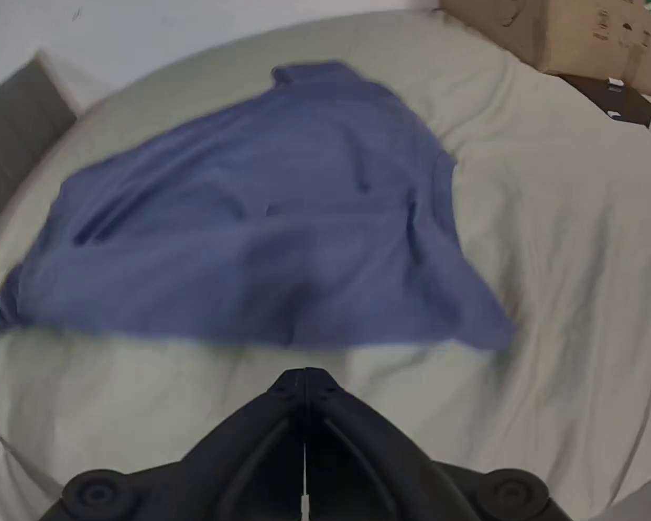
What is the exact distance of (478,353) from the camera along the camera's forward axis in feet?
0.60

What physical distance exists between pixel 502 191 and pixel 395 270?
142 millimetres

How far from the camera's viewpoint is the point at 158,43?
30.48 inches

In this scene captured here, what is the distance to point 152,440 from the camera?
0.587ft

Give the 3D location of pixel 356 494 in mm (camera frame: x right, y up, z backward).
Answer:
(9, -62, -64)

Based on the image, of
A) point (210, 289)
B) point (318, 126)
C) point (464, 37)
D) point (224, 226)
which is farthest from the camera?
point (464, 37)

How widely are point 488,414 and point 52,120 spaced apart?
145.5 centimetres

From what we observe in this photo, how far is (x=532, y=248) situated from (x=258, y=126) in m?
0.35

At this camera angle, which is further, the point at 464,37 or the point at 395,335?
the point at 464,37

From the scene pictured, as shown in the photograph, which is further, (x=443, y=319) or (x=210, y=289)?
(x=210, y=289)

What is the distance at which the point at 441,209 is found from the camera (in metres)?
0.25

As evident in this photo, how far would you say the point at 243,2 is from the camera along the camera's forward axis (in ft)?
2.33

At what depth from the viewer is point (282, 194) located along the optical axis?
297 millimetres

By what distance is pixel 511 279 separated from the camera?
0.21 metres

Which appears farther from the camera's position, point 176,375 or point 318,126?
point 318,126

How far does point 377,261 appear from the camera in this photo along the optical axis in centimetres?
23.4

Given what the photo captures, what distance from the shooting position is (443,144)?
302mm

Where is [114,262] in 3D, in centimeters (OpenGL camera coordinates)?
(-22.9, -0.4, -27.0)

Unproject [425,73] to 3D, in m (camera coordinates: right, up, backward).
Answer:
(0.170, 0.302, -0.410)

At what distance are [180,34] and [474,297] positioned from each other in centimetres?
117.5

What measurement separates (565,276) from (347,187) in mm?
217

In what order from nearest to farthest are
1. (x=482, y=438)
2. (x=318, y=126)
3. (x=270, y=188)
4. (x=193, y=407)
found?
1. (x=482, y=438)
2. (x=193, y=407)
3. (x=270, y=188)
4. (x=318, y=126)

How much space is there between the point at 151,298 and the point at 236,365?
0.11 m
